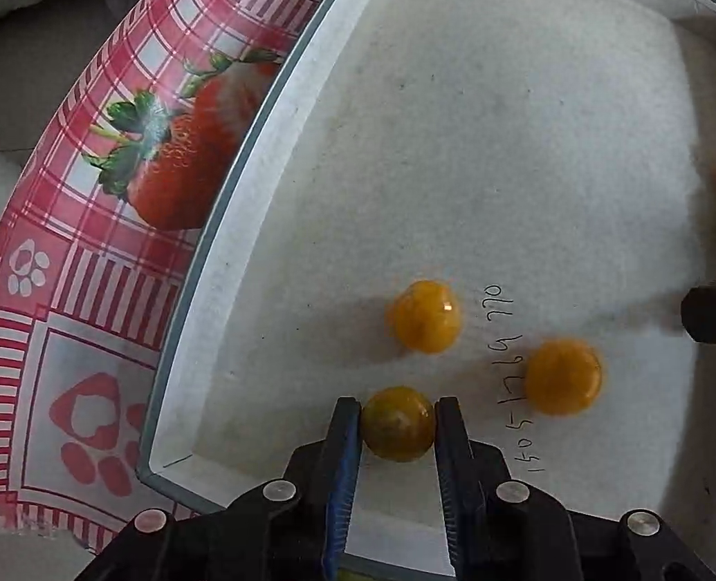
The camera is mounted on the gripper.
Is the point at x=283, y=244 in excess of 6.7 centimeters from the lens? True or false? True.
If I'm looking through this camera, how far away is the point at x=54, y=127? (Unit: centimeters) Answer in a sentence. Its depth is about 9.8 centimeters.
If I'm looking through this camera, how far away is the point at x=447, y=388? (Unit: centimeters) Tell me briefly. 13.0 centimeters.
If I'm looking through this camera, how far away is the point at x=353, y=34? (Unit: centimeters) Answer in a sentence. It's roughly 16.7 centimeters from the lens.
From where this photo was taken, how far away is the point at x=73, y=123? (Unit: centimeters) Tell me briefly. 10.7 centimeters or so.
